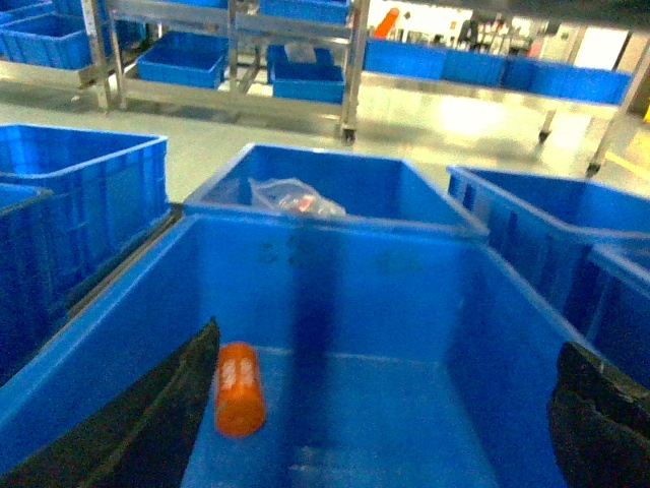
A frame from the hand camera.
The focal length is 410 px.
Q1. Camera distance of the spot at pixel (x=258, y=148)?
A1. About 0.854 m

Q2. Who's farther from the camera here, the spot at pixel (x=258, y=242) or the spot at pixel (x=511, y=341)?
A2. The spot at pixel (x=258, y=242)

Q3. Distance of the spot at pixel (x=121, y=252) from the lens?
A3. About 0.672 m

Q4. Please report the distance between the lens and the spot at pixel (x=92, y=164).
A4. About 0.571 m

